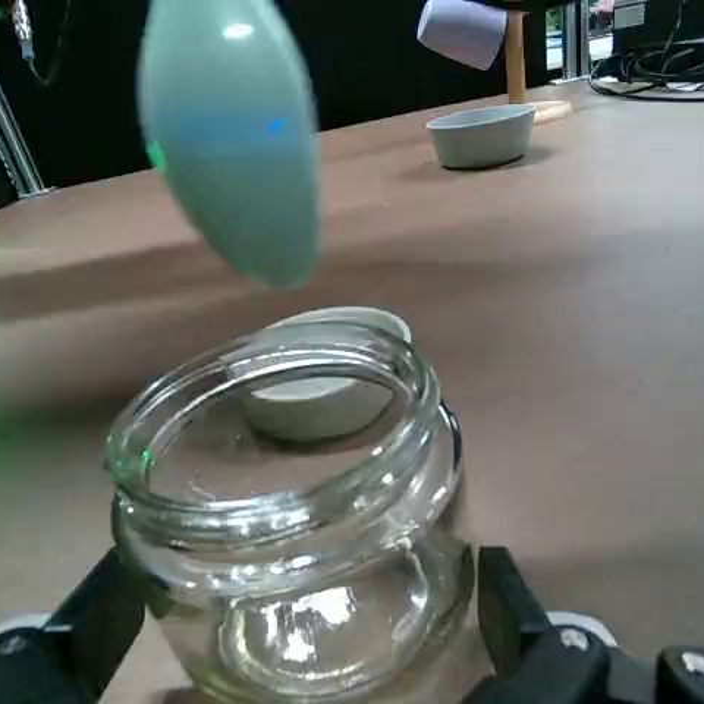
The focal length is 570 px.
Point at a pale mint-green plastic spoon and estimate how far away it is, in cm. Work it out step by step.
Position in the image: (231, 140)
Opposite edges: (147, 143), (317, 143)
Span in the image = 317 - 147 = 170 px
Physical span ~ 5.9 cm
Distance = focal length * physical span / span in the image = 570 * 5.9 / 170 = 19.8 cm
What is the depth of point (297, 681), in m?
0.132
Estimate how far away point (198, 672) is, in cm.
14.1
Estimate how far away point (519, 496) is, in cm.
18.1
